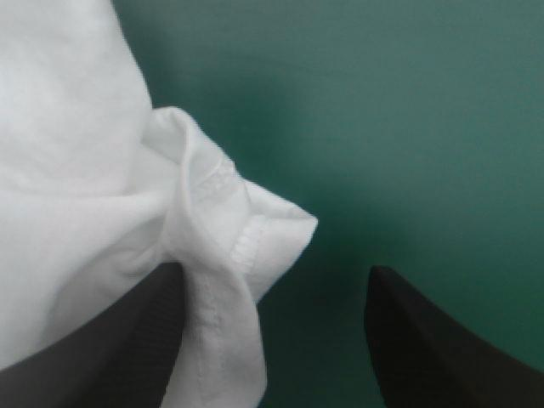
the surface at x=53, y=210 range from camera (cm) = 10.9
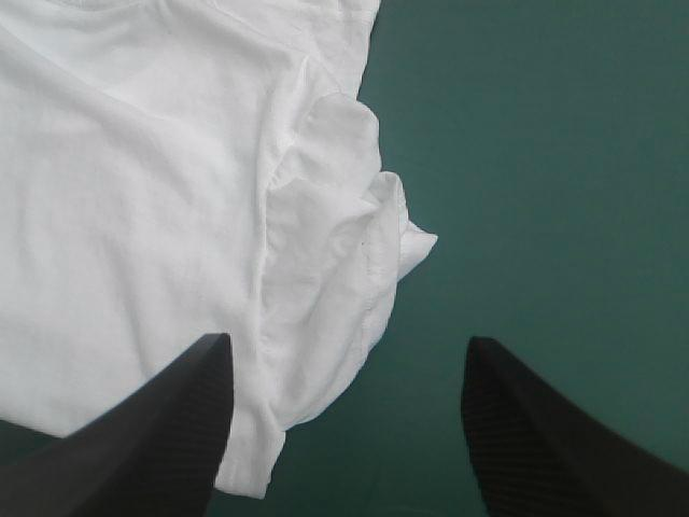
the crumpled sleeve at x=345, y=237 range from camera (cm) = 31.6
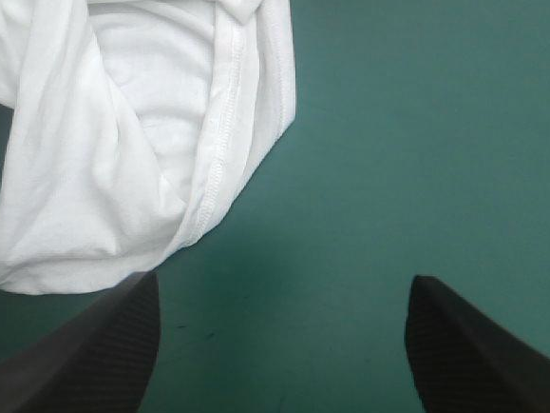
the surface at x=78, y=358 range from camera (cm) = 8.1
